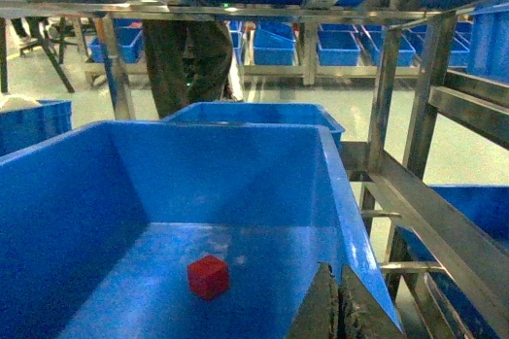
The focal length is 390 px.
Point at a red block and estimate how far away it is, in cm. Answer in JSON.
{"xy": [207, 274], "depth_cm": 45.6}
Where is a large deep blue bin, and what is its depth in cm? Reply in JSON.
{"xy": [131, 209], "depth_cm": 63.5}
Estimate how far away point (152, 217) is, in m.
0.646
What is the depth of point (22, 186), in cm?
41.6
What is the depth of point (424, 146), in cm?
101.2
